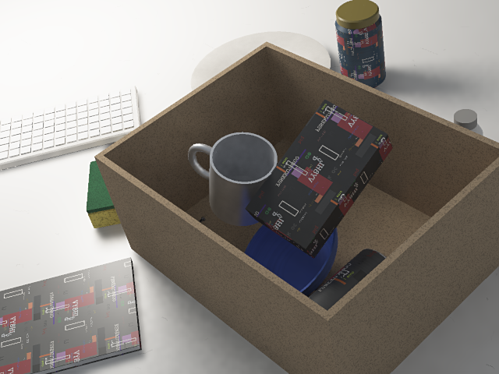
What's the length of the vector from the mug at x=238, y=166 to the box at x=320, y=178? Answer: 14.5 centimetres.
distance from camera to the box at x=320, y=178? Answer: 94.0 centimetres.
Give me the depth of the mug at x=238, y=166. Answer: 104.7 centimetres.
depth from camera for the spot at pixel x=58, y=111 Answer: 137.1 centimetres.
